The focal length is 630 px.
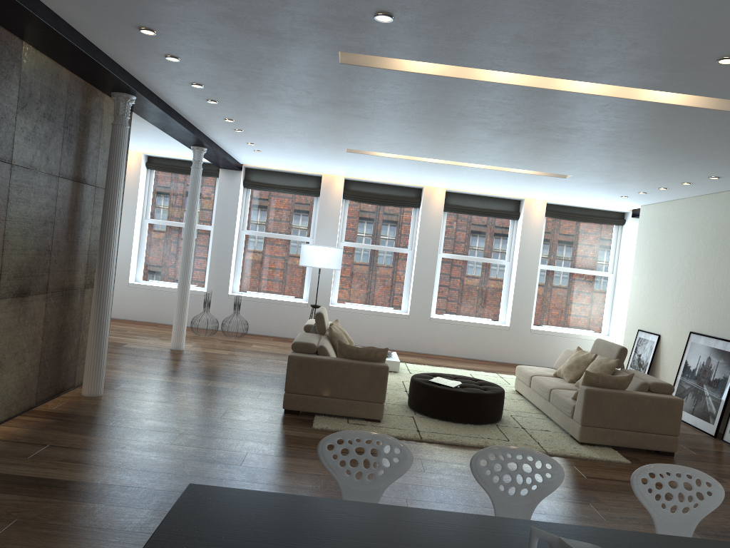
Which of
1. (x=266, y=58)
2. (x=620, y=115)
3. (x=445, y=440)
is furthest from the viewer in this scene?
(x=445, y=440)

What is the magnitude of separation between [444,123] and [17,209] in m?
3.77

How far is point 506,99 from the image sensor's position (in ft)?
16.5

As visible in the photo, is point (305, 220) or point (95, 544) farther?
point (305, 220)

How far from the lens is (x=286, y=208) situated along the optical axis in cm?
1172

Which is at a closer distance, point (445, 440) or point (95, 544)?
point (95, 544)

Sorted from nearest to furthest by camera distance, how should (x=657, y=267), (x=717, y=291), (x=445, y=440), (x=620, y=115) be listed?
(x=620, y=115), (x=445, y=440), (x=717, y=291), (x=657, y=267)

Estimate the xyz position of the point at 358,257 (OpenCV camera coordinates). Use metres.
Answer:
(-0.11, -0.30, 11.74)

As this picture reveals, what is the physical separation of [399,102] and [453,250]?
6524 millimetres

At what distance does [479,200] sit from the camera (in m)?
11.7

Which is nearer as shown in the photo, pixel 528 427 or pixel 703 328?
pixel 528 427

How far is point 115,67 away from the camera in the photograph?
207 inches

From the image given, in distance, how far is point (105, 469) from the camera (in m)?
4.28

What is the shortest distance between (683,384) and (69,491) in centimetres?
746

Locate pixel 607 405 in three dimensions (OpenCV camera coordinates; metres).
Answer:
(2.40, 1.30, 6.26)

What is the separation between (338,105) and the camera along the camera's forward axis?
5903 millimetres

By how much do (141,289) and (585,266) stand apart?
8.18 meters

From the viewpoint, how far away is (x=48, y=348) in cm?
559

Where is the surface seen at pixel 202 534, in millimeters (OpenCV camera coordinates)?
(-495, 793, 1930)

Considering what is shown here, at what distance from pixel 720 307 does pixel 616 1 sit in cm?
609

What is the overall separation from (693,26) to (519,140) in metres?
3.24

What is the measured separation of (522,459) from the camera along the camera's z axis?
2.88 meters

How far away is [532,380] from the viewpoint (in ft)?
26.1
